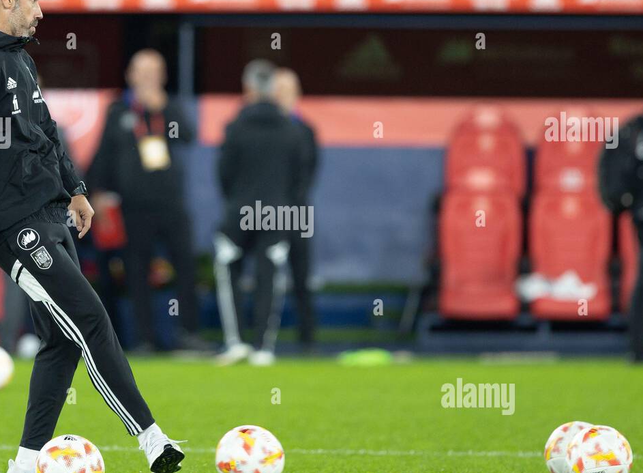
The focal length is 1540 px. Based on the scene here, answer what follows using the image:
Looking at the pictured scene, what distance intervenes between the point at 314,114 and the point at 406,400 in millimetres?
5557

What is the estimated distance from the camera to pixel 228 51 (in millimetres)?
15357

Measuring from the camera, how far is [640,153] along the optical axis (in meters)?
13.0

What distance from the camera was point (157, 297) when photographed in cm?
1468

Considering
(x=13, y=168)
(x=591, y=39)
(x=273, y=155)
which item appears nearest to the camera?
(x=13, y=168)

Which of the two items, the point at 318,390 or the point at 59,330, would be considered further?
the point at 318,390

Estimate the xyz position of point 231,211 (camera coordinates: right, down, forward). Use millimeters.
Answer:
(-770, -210, 13181)

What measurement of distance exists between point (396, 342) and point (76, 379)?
426 centimetres

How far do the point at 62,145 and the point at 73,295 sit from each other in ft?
2.29

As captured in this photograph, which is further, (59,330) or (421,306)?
(421,306)

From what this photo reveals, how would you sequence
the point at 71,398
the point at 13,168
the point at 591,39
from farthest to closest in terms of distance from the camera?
the point at 591,39, the point at 71,398, the point at 13,168

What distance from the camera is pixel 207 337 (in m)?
14.9

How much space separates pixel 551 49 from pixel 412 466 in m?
9.09

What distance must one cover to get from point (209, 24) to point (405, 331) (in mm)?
3556

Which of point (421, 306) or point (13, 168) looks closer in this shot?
point (13, 168)

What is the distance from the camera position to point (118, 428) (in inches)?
336

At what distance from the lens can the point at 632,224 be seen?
13287 mm

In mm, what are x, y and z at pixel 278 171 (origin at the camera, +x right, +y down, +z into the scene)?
(-366, -552, 13134)

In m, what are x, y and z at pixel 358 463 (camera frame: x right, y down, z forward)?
(0.17, 1.05, 7.14)

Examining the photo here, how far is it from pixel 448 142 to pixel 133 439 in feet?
25.3

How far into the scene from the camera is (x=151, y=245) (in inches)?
545

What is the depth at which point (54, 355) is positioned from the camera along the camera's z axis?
5.98 metres

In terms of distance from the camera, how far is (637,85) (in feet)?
50.9
